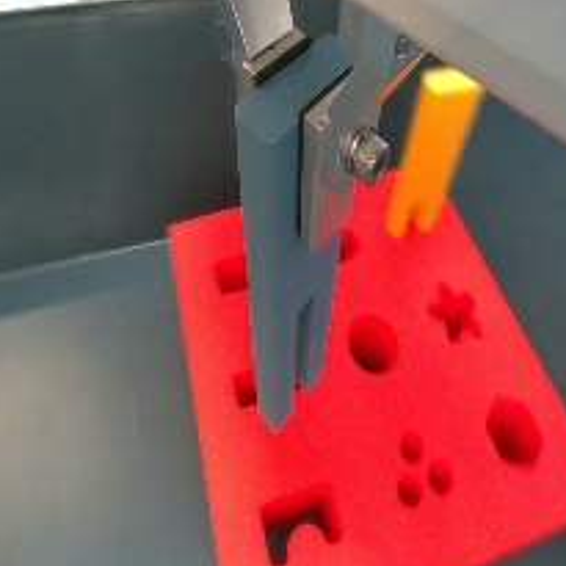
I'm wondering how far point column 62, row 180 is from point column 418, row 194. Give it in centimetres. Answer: about 27.7 cm
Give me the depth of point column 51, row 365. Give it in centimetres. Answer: about 32.7 cm
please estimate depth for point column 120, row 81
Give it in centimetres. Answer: about 31.9 cm
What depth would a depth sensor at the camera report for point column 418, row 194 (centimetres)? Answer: about 31.8 cm
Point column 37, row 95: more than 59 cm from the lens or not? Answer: no
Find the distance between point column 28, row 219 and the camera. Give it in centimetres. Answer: about 34.5 cm
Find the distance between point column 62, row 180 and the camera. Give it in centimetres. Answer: about 33.9 cm
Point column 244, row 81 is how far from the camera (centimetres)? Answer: about 12.9 cm
